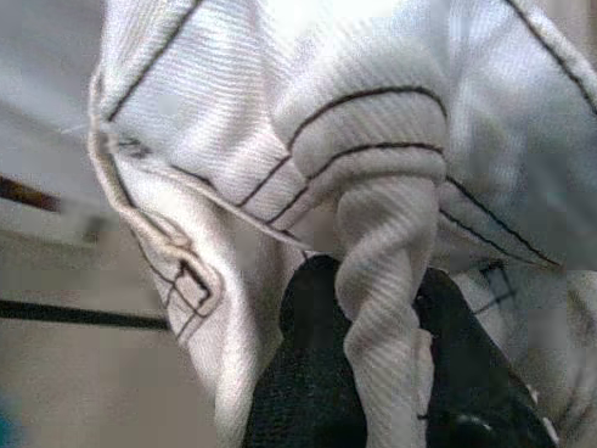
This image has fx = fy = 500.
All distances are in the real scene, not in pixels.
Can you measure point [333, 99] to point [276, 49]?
0.5 inches.
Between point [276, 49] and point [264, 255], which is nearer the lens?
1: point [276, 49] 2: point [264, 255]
1: point [276, 49]
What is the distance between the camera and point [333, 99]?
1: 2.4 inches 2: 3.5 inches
1: 2.4 inches
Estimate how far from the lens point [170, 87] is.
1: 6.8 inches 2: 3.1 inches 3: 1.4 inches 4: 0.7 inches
2: 3.1 inches
